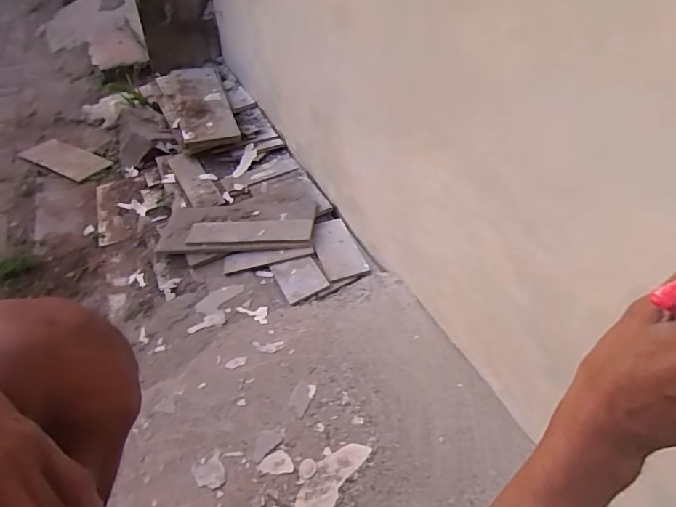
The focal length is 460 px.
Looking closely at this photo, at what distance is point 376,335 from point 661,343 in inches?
23.08

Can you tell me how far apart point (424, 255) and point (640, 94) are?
42.6 centimetres

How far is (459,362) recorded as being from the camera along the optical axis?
2.480 ft

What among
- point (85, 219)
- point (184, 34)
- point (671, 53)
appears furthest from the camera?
point (184, 34)

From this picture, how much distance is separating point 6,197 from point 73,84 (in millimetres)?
856

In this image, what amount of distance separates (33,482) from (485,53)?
536 mm

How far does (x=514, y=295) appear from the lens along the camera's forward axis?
1.944ft

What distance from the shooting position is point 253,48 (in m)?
1.47

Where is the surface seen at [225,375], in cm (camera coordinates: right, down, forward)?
(-18.8, 20.3, 77.4)

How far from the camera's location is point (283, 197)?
3.730 ft

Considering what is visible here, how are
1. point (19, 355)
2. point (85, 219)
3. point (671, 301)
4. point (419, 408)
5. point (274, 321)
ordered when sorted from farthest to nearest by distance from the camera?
point (85, 219), point (274, 321), point (419, 408), point (19, 355), point (671, 301)

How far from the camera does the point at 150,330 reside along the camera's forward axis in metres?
0.92

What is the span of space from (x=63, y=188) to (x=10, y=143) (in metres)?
0.43

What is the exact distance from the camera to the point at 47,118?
1.74 metres

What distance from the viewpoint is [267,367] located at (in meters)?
0.77

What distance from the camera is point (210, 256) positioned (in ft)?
3.36

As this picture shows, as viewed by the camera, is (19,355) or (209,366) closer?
(19,355)

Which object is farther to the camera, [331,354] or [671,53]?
[331,354]

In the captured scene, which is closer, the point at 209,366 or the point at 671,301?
the point at 671,301

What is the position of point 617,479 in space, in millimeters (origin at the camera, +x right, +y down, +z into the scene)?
(155, 125, 257)

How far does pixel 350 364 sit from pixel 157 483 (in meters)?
0.33

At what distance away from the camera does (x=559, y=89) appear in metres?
0.45

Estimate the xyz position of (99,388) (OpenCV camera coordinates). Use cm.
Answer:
(-15.8, 8.9, 30.7)
